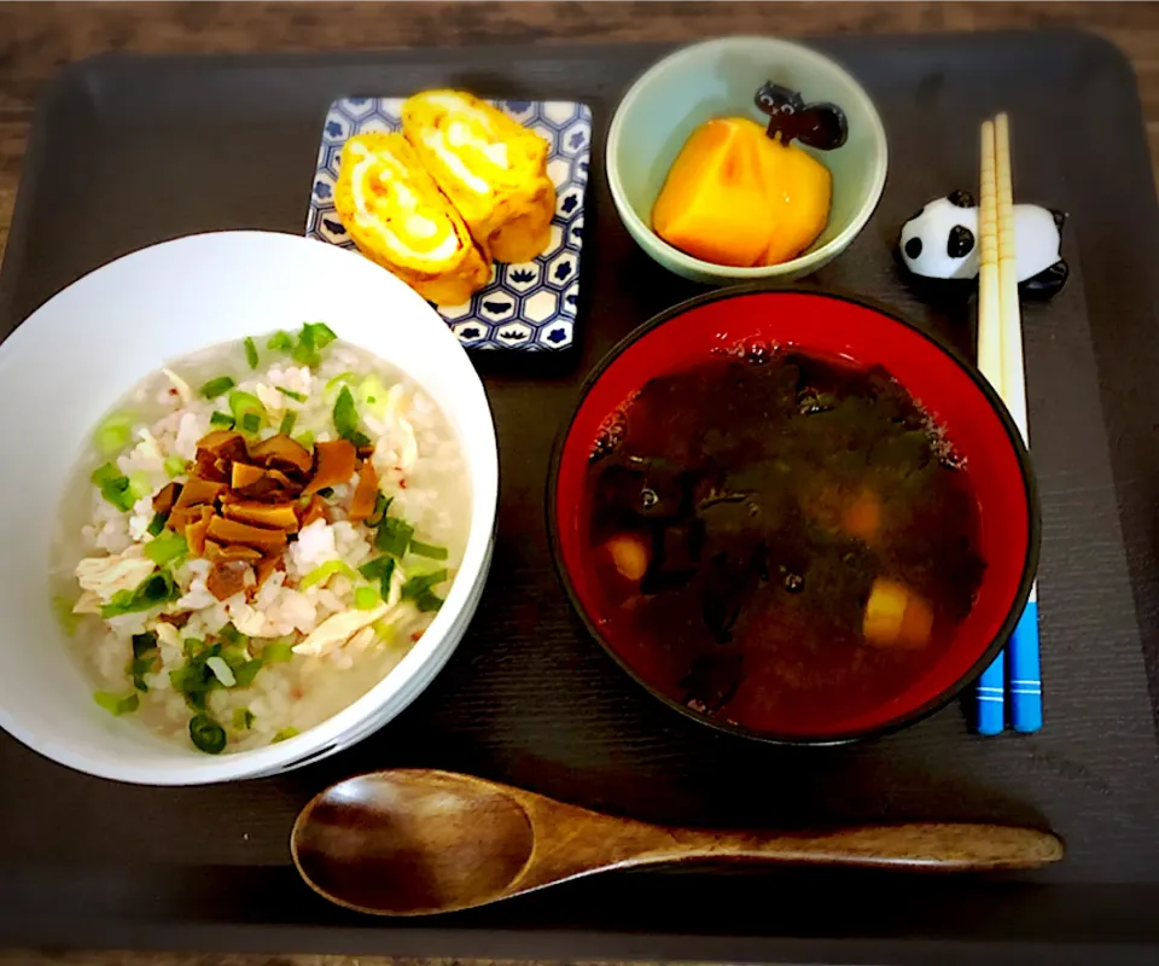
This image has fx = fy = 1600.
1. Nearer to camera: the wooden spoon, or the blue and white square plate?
The wooden spoon
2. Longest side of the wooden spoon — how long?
Roughly 20.0 centimetres
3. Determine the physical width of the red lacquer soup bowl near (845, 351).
Roughly 11.9 centimetres
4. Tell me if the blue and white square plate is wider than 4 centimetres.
Yes
